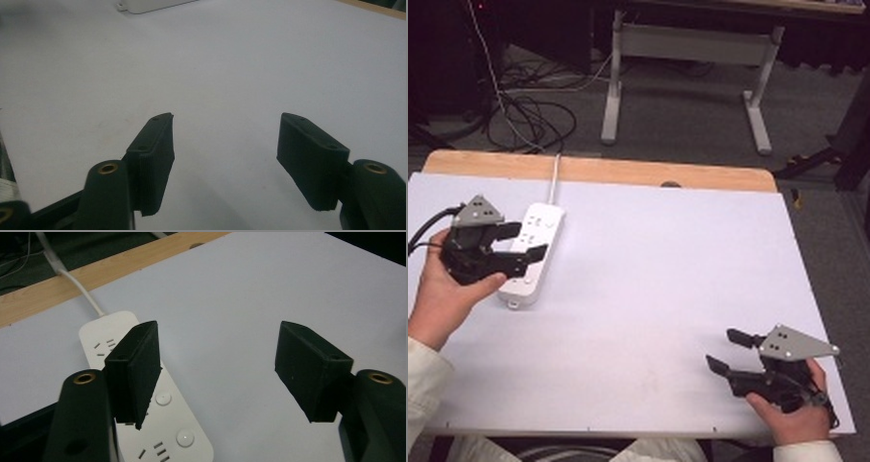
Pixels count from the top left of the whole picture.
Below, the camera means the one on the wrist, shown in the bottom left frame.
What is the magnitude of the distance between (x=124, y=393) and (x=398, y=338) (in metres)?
0.379

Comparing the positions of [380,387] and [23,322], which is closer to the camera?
[380,387]

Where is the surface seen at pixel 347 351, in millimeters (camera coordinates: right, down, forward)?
(191, 6, 287)

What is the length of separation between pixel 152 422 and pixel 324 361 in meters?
0.156

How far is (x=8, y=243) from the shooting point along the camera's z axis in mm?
1596

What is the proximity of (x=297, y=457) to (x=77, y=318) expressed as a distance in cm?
31.6

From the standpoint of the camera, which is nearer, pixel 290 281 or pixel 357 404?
pixel 357 404

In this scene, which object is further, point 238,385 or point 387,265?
point 387,265

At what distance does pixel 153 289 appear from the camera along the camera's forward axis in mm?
345

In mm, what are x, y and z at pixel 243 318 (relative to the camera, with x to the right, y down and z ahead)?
(58, -42, 316)

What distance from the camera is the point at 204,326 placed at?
0.304 m

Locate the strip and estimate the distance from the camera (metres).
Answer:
[167,419], 0.192 metres

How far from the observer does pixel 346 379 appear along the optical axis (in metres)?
0.076

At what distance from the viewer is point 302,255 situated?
1.400 feet

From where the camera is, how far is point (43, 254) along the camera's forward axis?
5.446 feet

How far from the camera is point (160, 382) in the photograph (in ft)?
0.698

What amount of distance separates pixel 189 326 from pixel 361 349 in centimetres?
23.4

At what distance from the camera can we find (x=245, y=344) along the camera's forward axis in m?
0.288
